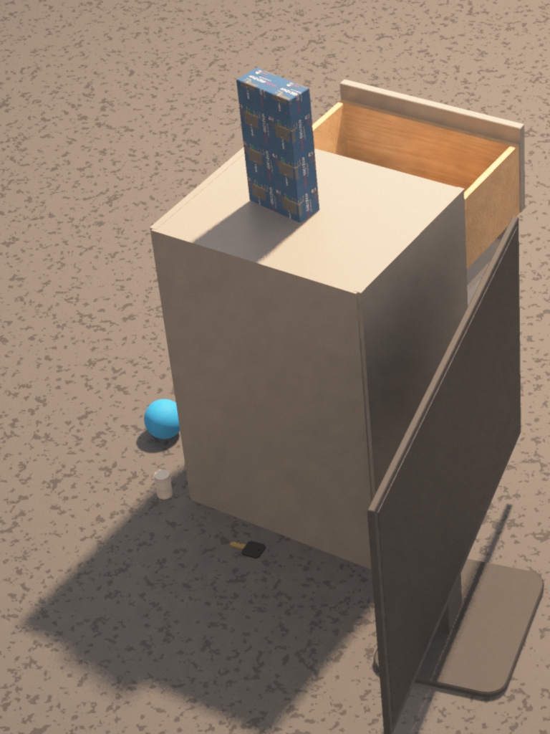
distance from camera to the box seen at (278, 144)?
That's 2.36 meters.
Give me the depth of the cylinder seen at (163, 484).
Depth: 2.69 meters.
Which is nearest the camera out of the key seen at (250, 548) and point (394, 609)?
Point (394, 609) is nearer.
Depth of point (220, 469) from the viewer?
2.62 meters from the camera.
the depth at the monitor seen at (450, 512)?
I'd say 2.31 meters.
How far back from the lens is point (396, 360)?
I'd say 2.42 meters.
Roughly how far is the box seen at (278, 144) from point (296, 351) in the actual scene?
0.25 meters or so.
